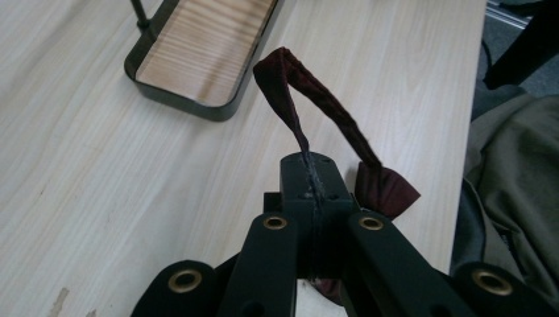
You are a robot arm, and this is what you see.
What's the range from the camera to the spot at pixel <92, 155> in millimeters? Reply in plain English.
Seen from the camera, the spot at pixel <92, 155> lies at a depth of 242 mm.
Say the depth of the spot at pixel <438, 242>. (in millimeters) Reply in plain English.
The z-distance from the camera to the spot at pixel <438, 242> is 256 mm.
What's the distance to the spot at pixel <27, 139> from the camera position in millimeters? Reply in plain English.
The photo places the spot at pixel <27, 139> at a depth of 240 mm.
Checking: how far is the spot at pixel <74, 185> from my camera right now in millimeters? Reply in plain English.
The camera sees the spot at pixel <74, 185> at a depth of 233 mm.
What's the range from the camera to the spot at pixel <255, 159> in millimeters? Reply in plain English.
The camera is separated from the spot at pixel <255, 159> by 258 mm.
At what distance from the camera does the spot at pixel <169, 139> appear in millimeters? Reply in plain English.
The camera sees the spot at pixel <169, 139> at a depth of 254 mm.
Work out how far the spot at pixel <169, 139> is from the spot at pixel <27, 139>. (in millimeters) Reply in plain English.
The actual distance between the spot at pixel <169, 139> and the spot at pixel <27, 139> is close to 116 mm.
need distance the spot at pixel <172, 44> to the spot at pixel <92, 155>
(in millimeters) Reply in plain English.
The straight-line distance between the spot at pixel <172, 44> and the spot at pixel <92, 155> is 124 mm.
